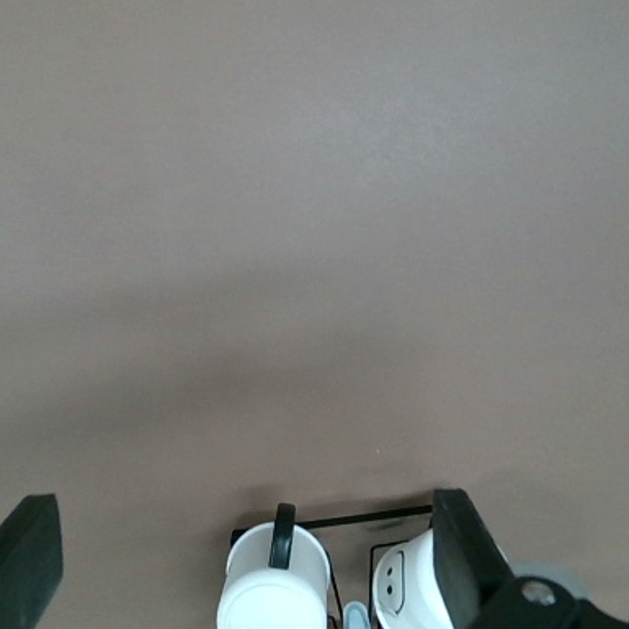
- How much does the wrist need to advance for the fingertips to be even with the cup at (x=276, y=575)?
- Approx. 0.308 meters.
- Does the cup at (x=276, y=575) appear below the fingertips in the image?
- Yes.
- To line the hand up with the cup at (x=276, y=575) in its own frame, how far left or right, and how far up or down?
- Right: 0.003 meters, down: 0.216 meters.
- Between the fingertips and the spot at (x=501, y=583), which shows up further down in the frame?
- The spot at (x=501, y=583).
